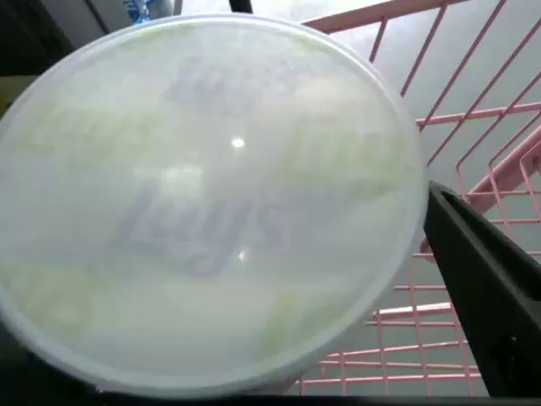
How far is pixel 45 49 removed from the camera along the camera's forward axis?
266 mm

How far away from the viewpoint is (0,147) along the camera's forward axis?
5.8 centimetres

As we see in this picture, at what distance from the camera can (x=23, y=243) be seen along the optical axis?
0.052 m

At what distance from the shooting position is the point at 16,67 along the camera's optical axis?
0.270 m

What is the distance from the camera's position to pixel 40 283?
0.051 m

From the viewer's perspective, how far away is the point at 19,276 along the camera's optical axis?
5.0cm

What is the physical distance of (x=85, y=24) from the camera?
29.1 centimetres

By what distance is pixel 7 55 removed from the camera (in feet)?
0.860

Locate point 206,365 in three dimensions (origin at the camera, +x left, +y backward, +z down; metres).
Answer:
(0.008, -0.049, 0.022)

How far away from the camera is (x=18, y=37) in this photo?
25.4 cm
